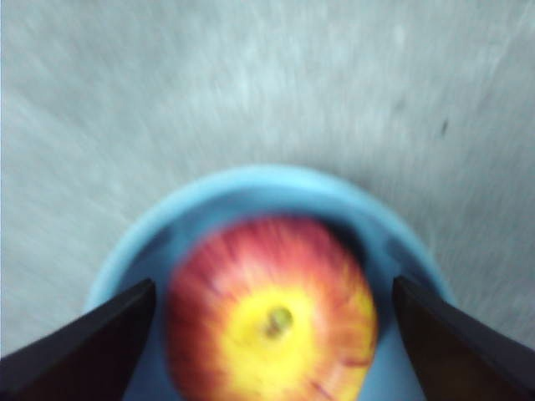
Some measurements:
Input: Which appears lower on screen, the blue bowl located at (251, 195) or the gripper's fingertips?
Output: The gripper's fingertips.
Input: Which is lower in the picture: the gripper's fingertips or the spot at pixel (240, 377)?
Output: The spot at pixel (240, 377).
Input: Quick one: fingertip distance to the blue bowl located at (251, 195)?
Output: About 3.5 cm.
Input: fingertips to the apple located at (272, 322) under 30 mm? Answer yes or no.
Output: Yes
